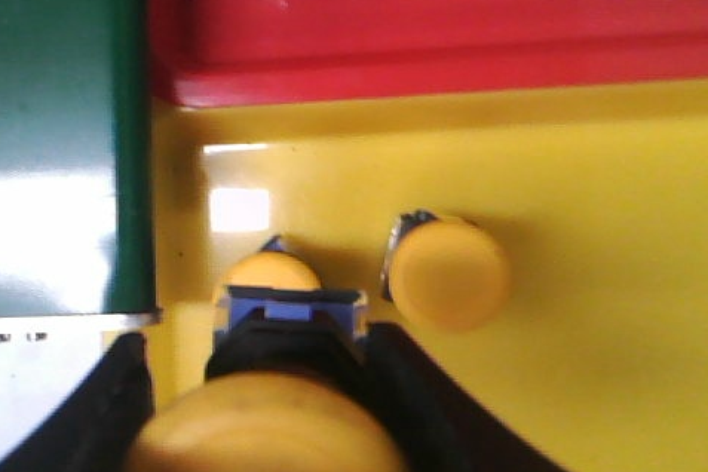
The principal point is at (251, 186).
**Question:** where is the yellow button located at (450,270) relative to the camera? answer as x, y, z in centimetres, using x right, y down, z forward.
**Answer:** (6.4, 2.7, 23.6)

